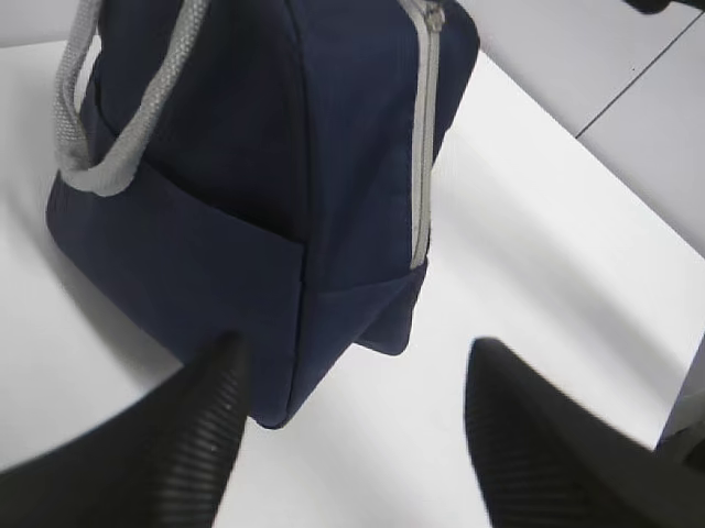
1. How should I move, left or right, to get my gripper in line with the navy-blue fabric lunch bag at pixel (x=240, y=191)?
Left.
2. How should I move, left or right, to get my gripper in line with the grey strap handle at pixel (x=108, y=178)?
Left.
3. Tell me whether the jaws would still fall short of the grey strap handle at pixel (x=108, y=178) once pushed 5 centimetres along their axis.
Yes.
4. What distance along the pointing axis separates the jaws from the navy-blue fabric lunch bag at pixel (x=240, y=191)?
About 10.7 centimetres.
